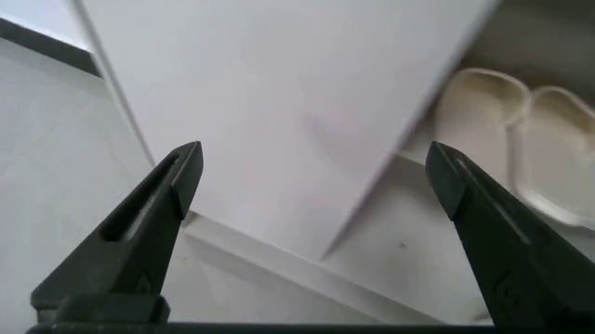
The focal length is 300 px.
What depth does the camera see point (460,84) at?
About 32.9 centimeters from the camera.

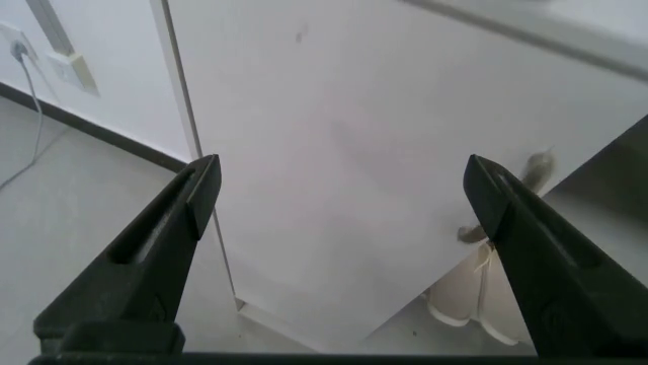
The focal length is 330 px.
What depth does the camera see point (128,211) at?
About 79.3 centimeters from the camera.

